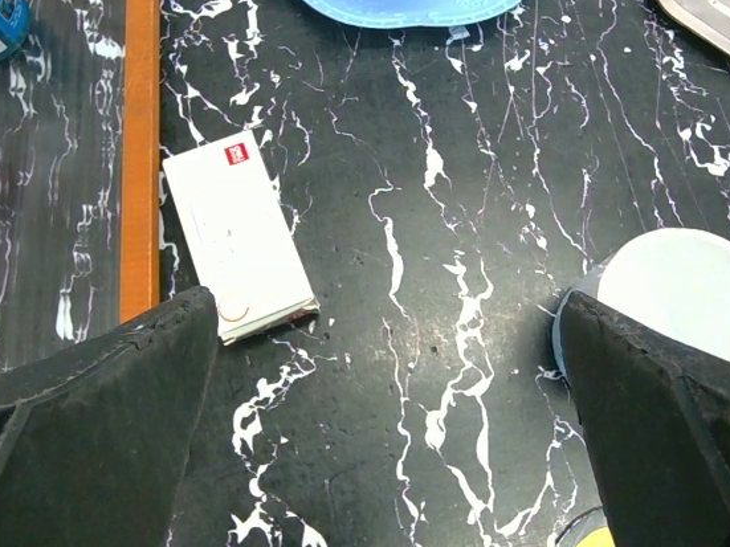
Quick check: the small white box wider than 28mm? yes
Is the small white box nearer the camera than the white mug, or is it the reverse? the white mug
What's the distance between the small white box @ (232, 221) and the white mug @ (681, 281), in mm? approximately 236mm
